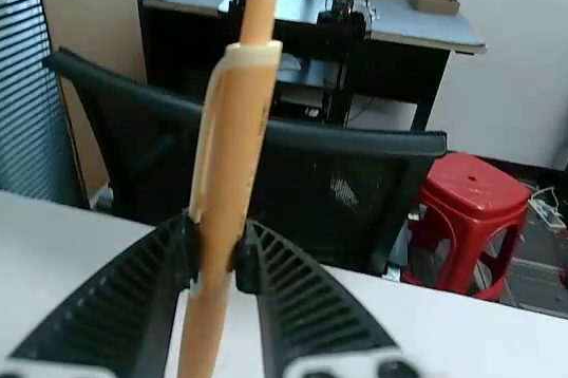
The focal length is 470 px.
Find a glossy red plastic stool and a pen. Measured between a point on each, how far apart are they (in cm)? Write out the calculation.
Glossy red plastic stool: at (470, 207), depth ≈ 127.2 cm
Pen: at (238, 112), depth ≈ 11.3 cm
Difference in the image plane ≈ 62.3 cm
Depth difference = 127.2 - 11.3 = 115.9 cm
Straight-line distance = sqrt(difference in the image plane^2 + depth difference^2) = sqrt(62.3^2 + 115.9^2) = 131.6 cm
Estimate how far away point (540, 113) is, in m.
2.026
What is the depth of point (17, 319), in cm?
47.7
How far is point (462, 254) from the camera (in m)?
1.288
